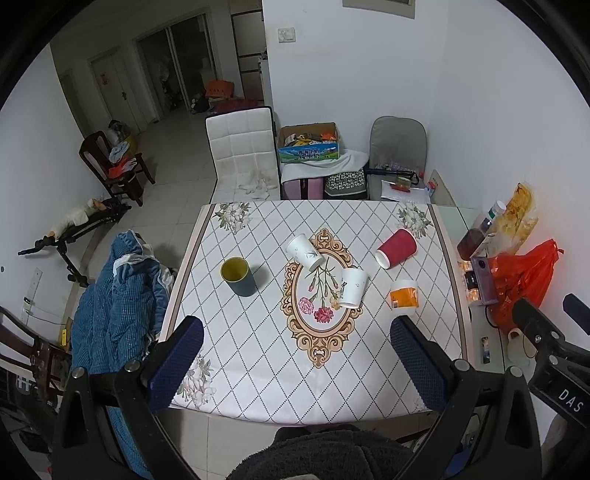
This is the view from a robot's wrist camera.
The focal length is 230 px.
- Where, right or left, would the red ribbed cup at (396, 248) be in a top-bottom flipped copy of the picture?
- Right.
- If a robot told to pick up whichever of the red ribbed cup at (396, 248) or the white paper cup at (304, 252) is on the right grabbed the wrong one, which did it grab?
- The white paper cup.
